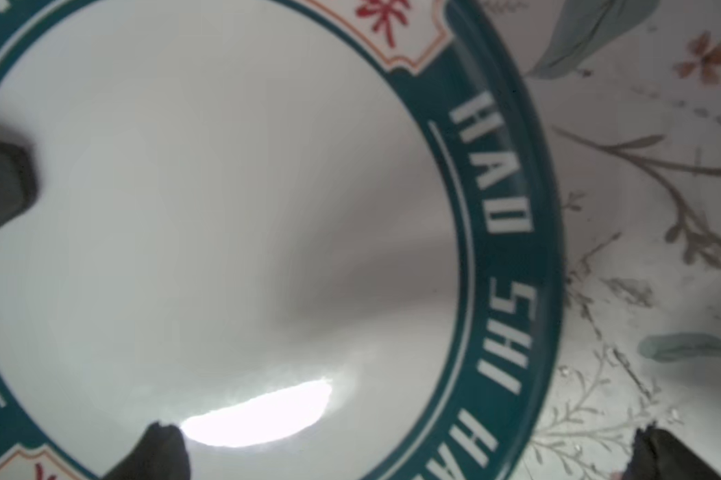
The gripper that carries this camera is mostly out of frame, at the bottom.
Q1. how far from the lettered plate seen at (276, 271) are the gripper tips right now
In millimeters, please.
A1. approx. 56 millimeters

